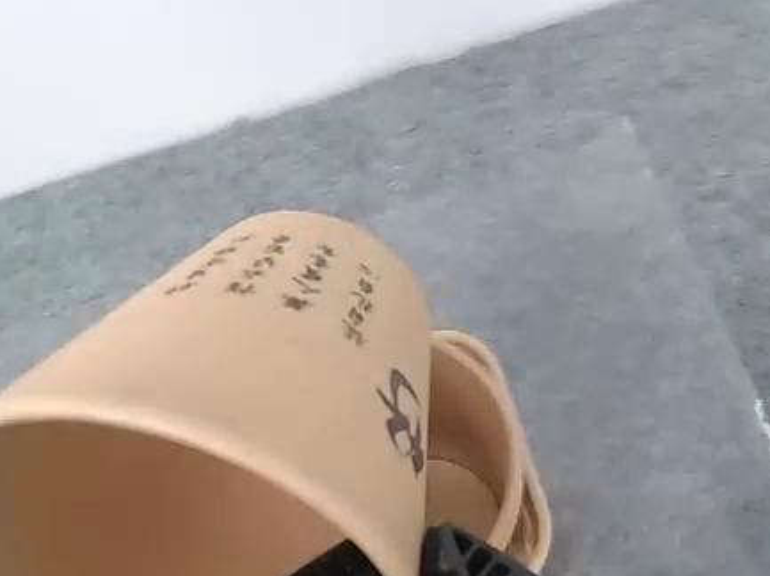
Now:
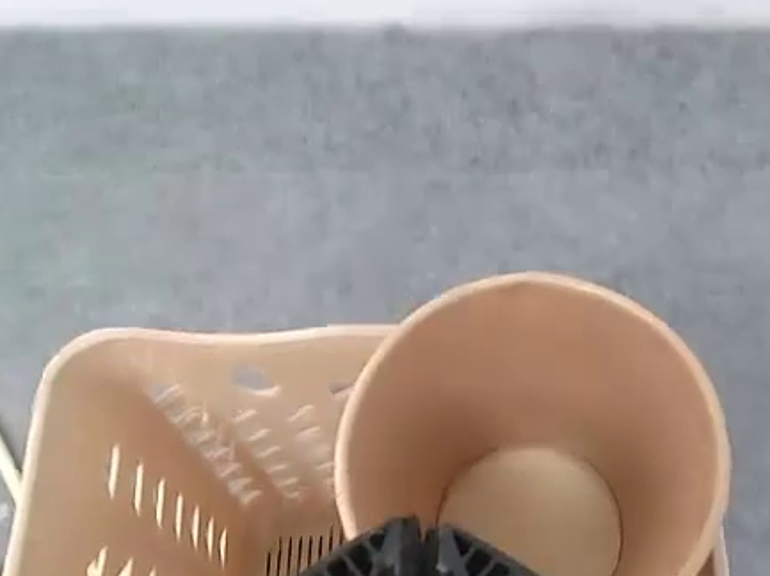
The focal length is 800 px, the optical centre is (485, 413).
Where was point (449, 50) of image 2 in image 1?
[290, 127]
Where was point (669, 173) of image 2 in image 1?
[508, 172]
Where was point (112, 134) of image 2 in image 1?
[20, 291]
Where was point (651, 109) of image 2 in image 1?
[479, 122]
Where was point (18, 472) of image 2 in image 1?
out of view
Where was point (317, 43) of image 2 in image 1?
[175, 157]
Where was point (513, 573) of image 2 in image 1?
on the gripper
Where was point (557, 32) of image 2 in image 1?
[380, 82]
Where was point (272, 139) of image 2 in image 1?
[158, 251]
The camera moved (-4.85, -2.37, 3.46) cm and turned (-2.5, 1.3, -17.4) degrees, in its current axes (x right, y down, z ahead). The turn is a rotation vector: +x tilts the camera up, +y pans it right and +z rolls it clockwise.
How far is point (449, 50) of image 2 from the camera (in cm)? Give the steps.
In image 1: (290, 127)
Lens distortion: small
Corrected for the turn = (290, 127) rotated by (2.5, -1.3, 17.4) degrees = (369, 37)
Shift in x = 369 − 449 = -80 px
Pixels from centre = 369 − 485 = -116 px
Depth = (focal length × move right − pixels from centre × move ahead) / shift = (800 × (-4.85) − (-116) × 3.46) / (-80) = (-3880 − (-401.36)) / (-80) = -3478.64 / (-80) = 43.5 cm
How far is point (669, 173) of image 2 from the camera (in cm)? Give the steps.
In image 1: (508, 172)
Lens distortion: small
Corrected for the turn = (508, 172) rotated by (2.5, -1.3, 17.4) degrees = (568, 150)
Shift in x = 568 − 669 = -101 px
Pixels from centre = 568 − 485 = 83 px
Depth = (focal length × move right − pixels from centre × move ahead) / shift = (800 × (-4.85) − 83 × 3.46) / (-101) = (-3880 − 287.18) / (-101) = -4167.18 / (-101) = 41.3 cm
